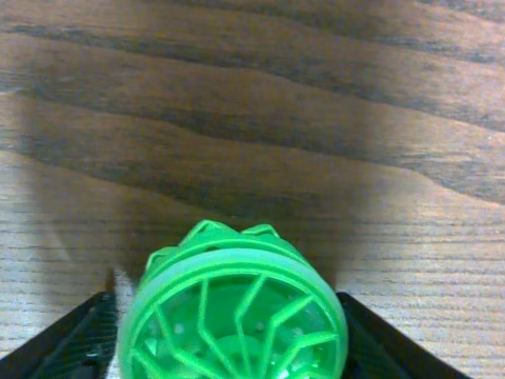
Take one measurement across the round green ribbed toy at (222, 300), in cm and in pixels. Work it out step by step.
Physical size ~ 4.4 cm
Edges: (135, 300), (337, 300)
Apparent size = 337 - 135 = 202 px
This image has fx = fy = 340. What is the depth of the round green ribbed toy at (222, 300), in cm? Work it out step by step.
Distance from the camera = focal length * physical size / apparent size = 340 * 4.4 / 202 = 7.4 cm
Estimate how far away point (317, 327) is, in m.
0.074
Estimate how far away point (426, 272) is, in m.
0.100
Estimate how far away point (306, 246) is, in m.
0.095
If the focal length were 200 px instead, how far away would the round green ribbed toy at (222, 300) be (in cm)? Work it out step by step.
Distance from the camera = focal length * physical size / apparent size = 200 * 4.4 / 202 = 4.4 cm
